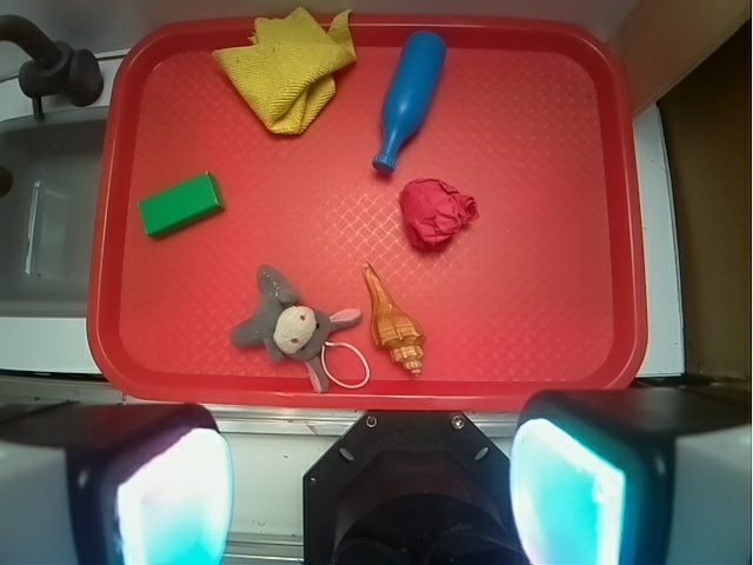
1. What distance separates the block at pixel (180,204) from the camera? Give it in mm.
298 millimetres from the camera.
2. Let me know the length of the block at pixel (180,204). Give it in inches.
Probably 2.7 inches.
